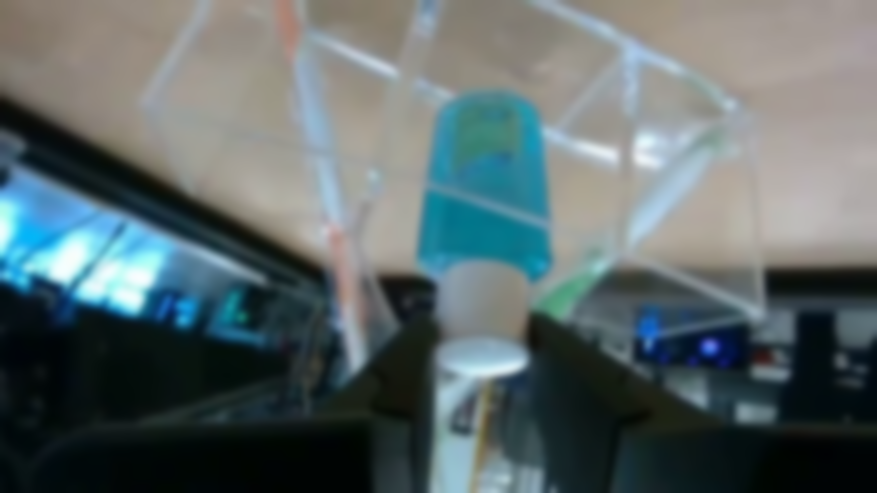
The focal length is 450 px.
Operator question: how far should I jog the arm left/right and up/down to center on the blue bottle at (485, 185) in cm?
Right by 0.1 centimeters / up by 3.2 centimeters
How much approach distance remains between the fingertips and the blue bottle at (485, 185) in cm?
1.6 centimeters
